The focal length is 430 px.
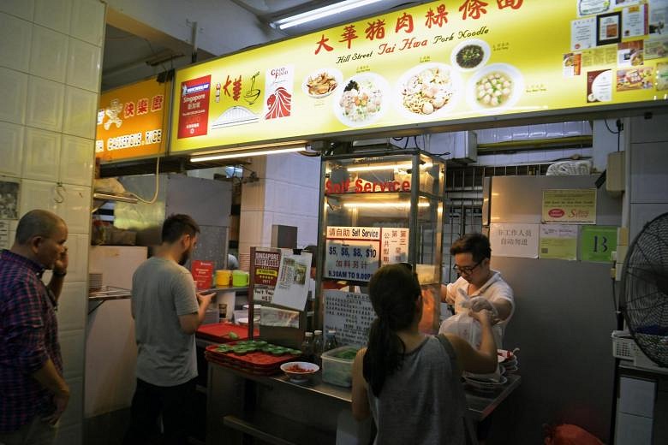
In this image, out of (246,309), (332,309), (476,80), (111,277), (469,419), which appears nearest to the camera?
(469,419)

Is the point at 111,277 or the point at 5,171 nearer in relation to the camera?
the point at 5,171

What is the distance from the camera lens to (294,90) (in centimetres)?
277

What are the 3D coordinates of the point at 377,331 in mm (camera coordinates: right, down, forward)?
(162, 410, 1616)

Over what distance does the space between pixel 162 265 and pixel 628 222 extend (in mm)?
2875

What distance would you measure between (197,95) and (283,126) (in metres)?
0.97

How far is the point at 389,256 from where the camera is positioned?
2553 mm

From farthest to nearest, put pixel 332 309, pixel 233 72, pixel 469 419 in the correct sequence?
pixel 233 72 > pixel 332 309 > pixel 469 419

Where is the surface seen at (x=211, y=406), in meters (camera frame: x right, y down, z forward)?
(-0.80, 1.21, 2.84)

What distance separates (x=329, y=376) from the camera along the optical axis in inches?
90.7

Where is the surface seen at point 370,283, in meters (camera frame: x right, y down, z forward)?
(0.14, 0.24, 1.68)

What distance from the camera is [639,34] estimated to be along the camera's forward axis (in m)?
1.78

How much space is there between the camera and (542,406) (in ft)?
12.1

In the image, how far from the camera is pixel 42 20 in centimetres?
248

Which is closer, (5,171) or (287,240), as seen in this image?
(5,171)

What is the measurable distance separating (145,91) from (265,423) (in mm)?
2884

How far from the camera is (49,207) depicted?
2.51 m

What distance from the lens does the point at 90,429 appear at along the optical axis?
3.40 m

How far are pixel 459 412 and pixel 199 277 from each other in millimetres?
2988

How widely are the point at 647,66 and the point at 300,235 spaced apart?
4.10m

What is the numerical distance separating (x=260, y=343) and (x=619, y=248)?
2.34 m

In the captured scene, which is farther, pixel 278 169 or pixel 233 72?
pixel 278 169

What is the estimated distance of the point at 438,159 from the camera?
9.09ft
